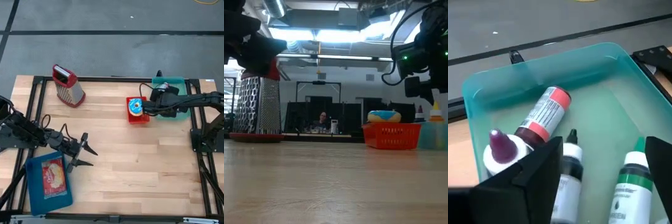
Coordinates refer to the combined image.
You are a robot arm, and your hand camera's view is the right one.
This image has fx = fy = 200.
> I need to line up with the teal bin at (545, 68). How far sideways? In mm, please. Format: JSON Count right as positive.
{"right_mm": -61}
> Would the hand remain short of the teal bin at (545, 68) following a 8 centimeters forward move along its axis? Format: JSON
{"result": true}
